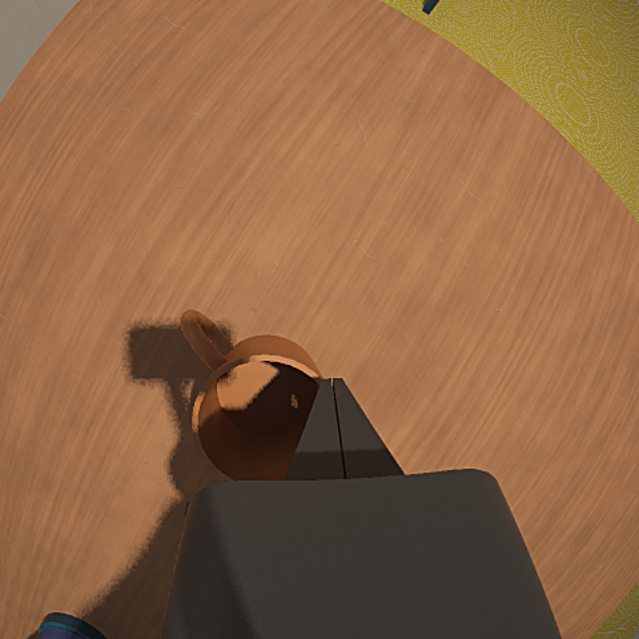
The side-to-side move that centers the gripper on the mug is 5.1 cm to the left.
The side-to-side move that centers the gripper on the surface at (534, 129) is 20.0 cm to the right.
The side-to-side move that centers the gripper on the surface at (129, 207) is 14.0 cm to the left.
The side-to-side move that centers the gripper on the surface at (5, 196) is 26.2 cm to the left.
